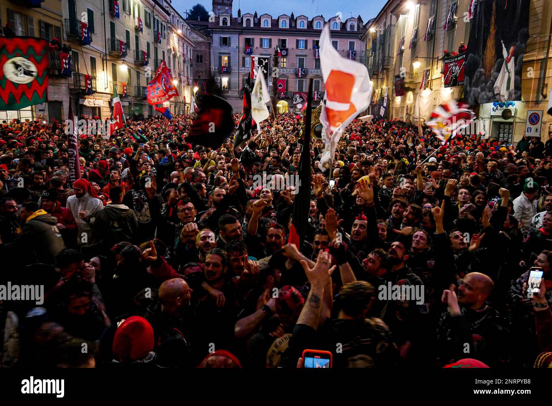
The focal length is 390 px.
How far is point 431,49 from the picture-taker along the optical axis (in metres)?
29.1

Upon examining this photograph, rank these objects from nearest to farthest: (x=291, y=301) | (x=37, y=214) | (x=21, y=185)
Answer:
(x=291, y=301) → (x=37, y=214) → (x=21, y=185)

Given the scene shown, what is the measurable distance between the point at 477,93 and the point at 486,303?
18471 mm

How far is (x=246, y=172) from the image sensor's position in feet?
32.2

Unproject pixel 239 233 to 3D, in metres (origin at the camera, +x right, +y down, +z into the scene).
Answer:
(-0.41, 0.34, 4.42)

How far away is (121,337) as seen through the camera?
2.41 metres

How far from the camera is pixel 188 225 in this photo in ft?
14.8

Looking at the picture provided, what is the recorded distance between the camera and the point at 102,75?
29109 millimetres

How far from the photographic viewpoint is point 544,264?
3539 mm

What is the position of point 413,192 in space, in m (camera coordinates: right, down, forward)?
(2.43, -0.18, 6.96)

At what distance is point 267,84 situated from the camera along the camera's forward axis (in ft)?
48.6

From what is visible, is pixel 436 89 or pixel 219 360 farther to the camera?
pixel 436 89

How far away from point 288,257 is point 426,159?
27.9 feet

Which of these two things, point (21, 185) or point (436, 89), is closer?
point (21, 185)

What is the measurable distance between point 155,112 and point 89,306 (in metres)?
40.9

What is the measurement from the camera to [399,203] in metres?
5.70

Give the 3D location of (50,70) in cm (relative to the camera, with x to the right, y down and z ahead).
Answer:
(-1267, -744, 2212)

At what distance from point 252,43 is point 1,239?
64.7 m

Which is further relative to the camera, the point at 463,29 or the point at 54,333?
the point at 463,29

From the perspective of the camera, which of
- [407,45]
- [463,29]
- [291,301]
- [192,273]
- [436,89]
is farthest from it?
[407,45]

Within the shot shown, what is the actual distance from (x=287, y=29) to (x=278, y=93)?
16.4 m

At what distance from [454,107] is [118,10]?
2988 cm

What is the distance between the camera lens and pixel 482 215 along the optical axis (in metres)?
5.10
